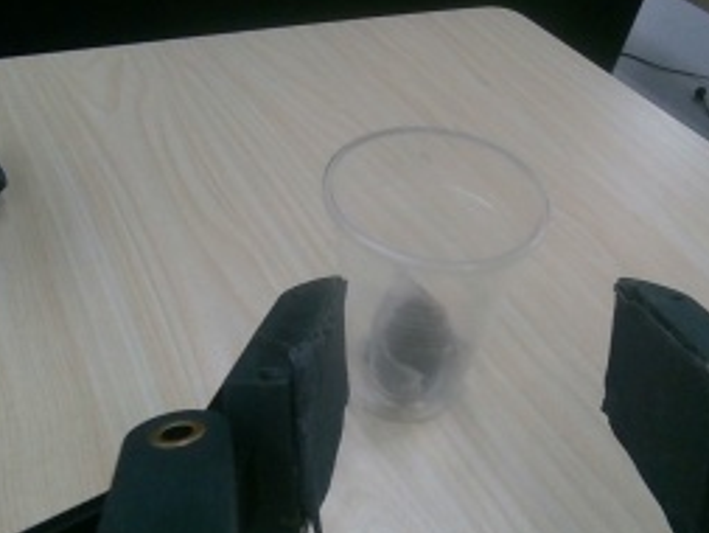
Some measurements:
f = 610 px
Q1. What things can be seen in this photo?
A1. A clear cup with something dark in it, a light wood-grain table, two dark gripper fingers, and a dark cable in the background.

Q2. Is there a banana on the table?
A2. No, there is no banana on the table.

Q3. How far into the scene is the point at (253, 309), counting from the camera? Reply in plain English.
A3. In this image, the depth of the point at (253, 309) is roughly 27.1 cm.

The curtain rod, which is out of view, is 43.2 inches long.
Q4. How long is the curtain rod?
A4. The curtain rod is 43.2 inches long.

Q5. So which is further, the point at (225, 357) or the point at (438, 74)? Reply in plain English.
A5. Of the point at (225, 357) and the point at (438, 74), the one farther from the camera is the point at (438, 74).

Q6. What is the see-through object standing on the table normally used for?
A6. Holding drinks

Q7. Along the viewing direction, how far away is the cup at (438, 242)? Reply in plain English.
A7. Seen from the camera, the cup at (438, 242) lies at a depth of 22.4 cm.

